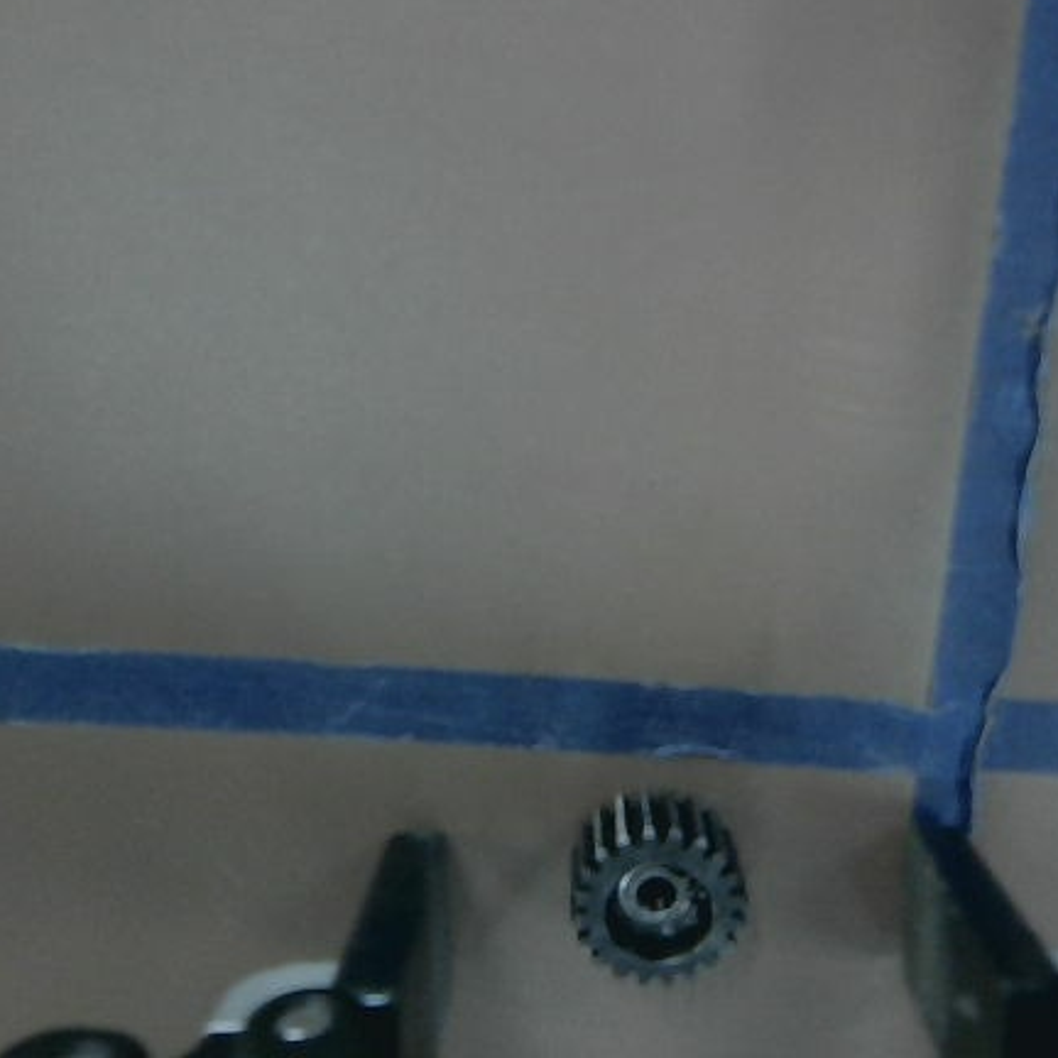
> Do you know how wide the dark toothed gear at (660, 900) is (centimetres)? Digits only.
2
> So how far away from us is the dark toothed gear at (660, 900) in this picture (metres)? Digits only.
0.15
